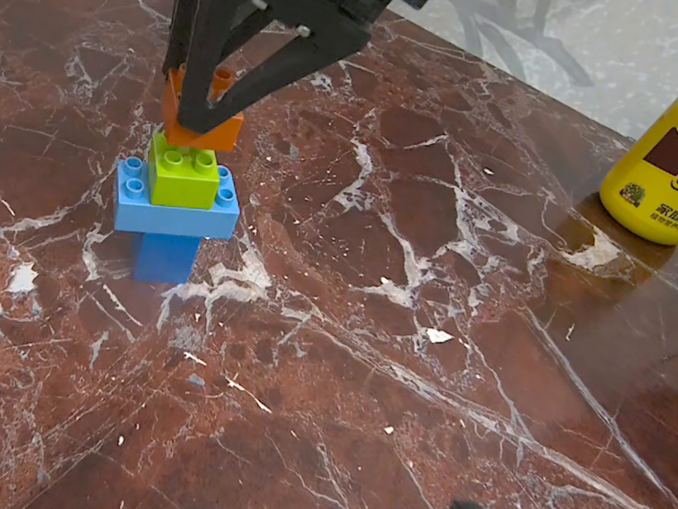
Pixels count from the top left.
the spot at pixel (130,508) distance from viewpoint (m) = 0.230
more distant of the spot at pixel (523,226) / the spot at pixel (487,50) = spot at pixel (487,50)
the spot at pixel (28,115) depth from viewpoint (m) = 0.347
range to the spot at pixel (50,378) (m) = 0.245
est. distance the spot at pixel (130,508) to the spot at pixel (50,378) (m) = 0.068
